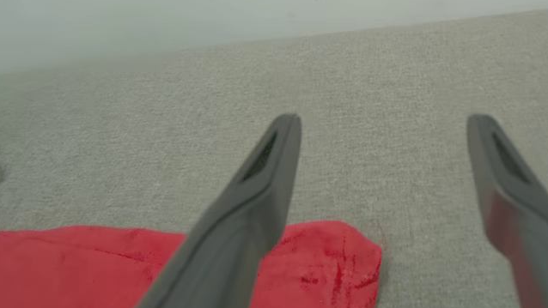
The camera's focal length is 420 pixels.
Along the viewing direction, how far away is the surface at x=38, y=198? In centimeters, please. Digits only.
32.1
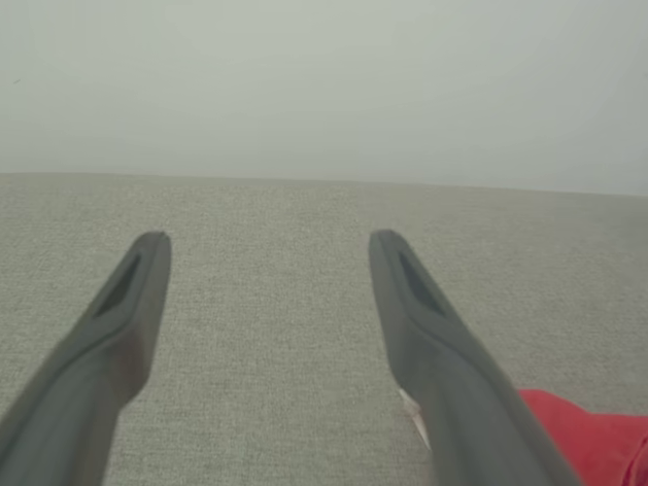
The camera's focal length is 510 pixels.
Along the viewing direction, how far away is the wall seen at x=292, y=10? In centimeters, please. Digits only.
57.8
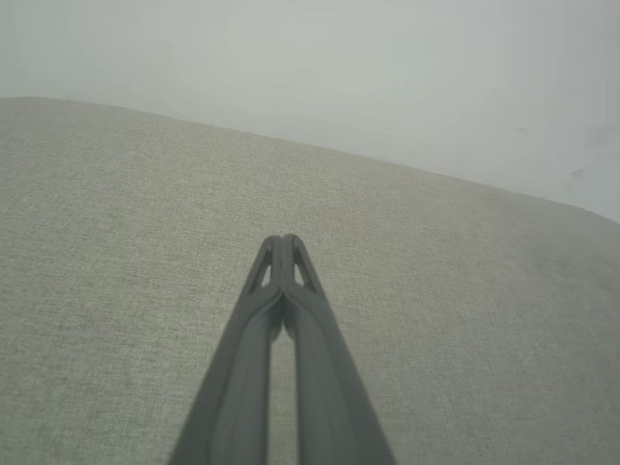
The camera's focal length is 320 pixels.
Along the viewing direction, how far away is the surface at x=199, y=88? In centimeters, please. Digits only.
57.9
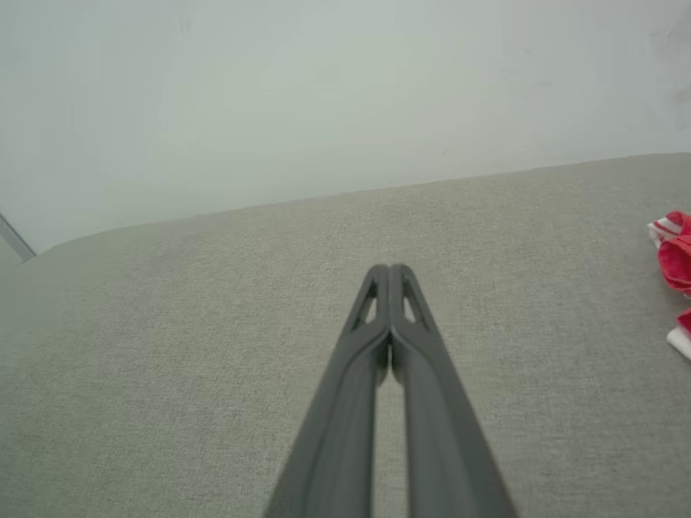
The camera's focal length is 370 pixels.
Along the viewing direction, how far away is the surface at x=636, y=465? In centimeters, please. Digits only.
17.2
